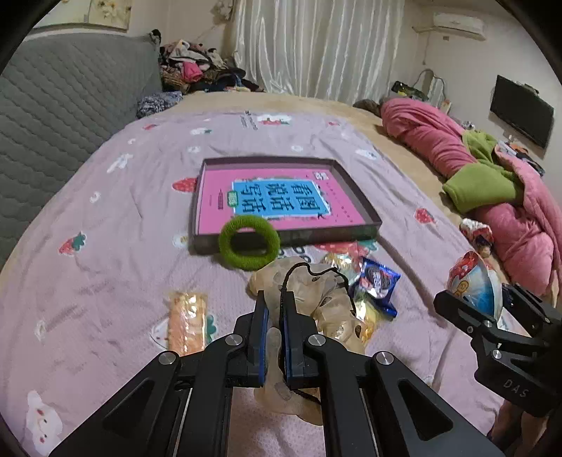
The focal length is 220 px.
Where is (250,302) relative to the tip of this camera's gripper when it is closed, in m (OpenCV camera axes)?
(-0.032, 0.037, 0.114)

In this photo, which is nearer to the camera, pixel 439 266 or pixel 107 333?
pixel 107 333

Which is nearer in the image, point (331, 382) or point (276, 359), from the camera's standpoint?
point (331, 382)

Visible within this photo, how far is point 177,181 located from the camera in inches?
15.78

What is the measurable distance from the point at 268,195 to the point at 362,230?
0.178m

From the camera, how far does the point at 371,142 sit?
692mm

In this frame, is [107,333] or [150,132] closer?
[107,333]

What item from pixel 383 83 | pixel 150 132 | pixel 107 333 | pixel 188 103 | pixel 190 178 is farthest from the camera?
pixel 383 83

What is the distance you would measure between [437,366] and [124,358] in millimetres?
370

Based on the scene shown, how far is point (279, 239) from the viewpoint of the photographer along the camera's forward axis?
28.5cm

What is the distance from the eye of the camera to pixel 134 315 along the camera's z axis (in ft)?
0.663

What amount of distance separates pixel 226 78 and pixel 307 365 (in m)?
2.015

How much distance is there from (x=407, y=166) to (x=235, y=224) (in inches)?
26.29

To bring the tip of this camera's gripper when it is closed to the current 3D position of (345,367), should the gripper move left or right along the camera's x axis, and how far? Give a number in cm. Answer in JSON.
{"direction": "right", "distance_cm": 2.2}

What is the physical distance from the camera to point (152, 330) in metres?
0.195

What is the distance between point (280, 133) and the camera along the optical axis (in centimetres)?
61.0

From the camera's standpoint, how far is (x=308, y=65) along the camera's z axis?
1908 millimetres

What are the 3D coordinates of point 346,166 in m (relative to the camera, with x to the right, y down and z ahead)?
(0.178, -0.190, 0.516)

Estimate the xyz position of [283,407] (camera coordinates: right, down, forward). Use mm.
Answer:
(2, 68, 69)

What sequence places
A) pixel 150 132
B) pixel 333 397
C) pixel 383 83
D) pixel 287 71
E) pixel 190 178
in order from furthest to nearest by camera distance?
pixel 383 83, pixel 287 71, pixel 150 132, pixel 190 178, pixel 333 397

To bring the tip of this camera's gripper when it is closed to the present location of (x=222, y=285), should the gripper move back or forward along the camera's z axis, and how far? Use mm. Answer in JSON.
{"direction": "forward", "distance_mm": 126}

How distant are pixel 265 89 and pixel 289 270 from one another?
2.467 meters

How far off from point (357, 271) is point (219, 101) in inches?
48.41

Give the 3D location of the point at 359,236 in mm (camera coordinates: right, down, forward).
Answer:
(137, -7, 343)

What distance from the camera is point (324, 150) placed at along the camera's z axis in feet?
1.814

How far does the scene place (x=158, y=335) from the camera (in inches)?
7.58

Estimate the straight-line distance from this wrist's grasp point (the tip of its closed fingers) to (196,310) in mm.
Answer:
113
